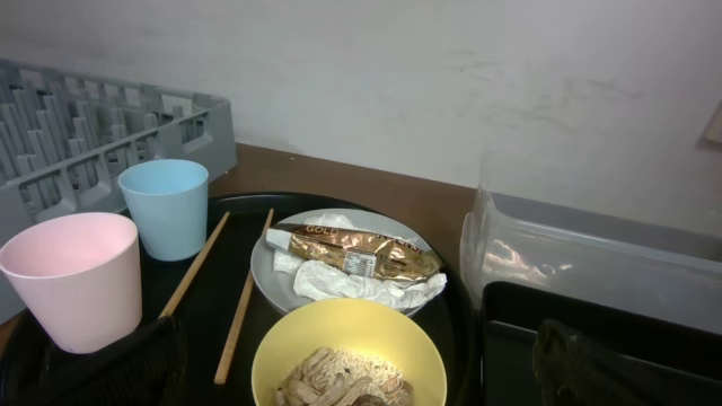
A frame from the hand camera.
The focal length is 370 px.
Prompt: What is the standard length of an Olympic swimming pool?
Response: An Olympic swimming pool is 50 metres long.

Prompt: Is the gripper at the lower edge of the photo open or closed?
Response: The gripper is open.

Prompt: Find the distance between the point at [230, 312] and the camera. In cm, please. Digits only.
Response: 32.1

Prompt: For this photo, is the brown-gold wrapped stick at pixel [355, 254] or the point at [46, 105] closer to the camera?
Response: brown-gold wrapped stick at pixel [355, 254]

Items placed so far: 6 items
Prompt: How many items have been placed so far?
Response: 6 items have been placed so far.

Prompt: Give the depth of the point at [548, 139] relative to the camera. In cm, please. Digits only.
Response: 55.4

Prompt: Tell me which of the point at [123, 359] and the point at [381, 350] sits nearer to the lens.
Response: point at [123, 359]

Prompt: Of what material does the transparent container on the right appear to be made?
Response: Clear plastic

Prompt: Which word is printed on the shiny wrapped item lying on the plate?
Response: The word "GOLD"

